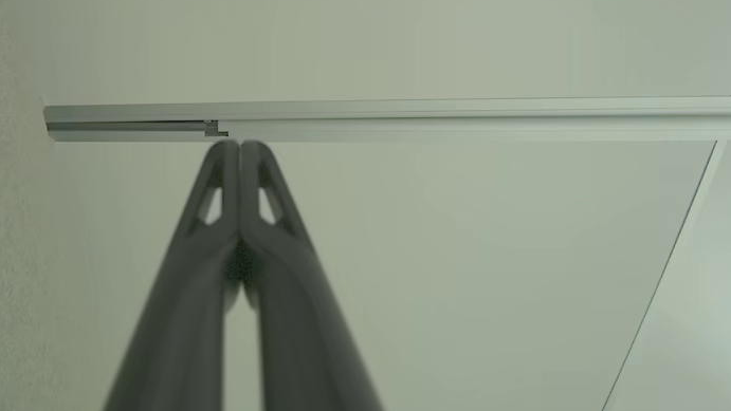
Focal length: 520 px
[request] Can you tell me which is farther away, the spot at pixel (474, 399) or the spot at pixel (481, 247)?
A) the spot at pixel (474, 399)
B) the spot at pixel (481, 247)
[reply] A) the spot at pixel (474, 399)
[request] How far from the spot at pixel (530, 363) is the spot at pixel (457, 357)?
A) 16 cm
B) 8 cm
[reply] A) 16 cm
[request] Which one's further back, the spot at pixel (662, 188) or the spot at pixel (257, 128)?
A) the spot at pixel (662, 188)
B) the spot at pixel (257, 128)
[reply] A) the spot at pixel (662, 188)
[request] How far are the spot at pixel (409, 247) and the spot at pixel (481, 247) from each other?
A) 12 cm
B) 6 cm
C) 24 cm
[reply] A) 12 cm
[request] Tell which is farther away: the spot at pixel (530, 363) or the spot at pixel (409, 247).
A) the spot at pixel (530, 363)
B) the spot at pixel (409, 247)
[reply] A) the spot at pixel (530, 363)
